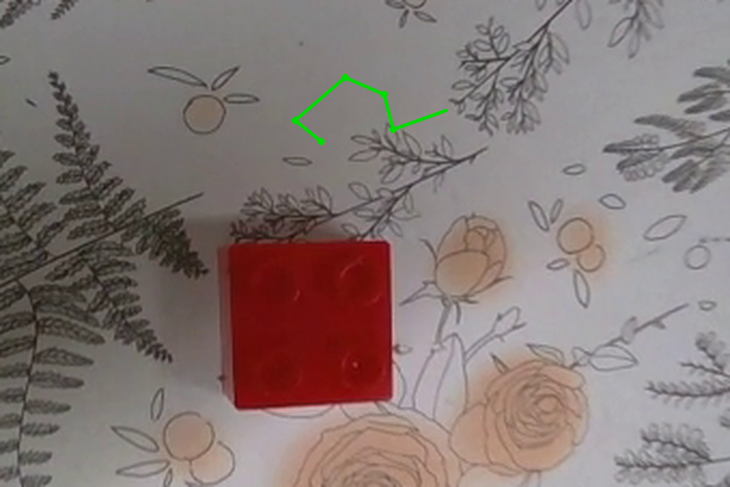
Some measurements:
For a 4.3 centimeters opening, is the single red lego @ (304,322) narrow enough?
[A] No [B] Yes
[B]
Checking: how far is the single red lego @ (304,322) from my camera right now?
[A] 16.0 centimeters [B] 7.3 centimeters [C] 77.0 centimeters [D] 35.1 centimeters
[A]
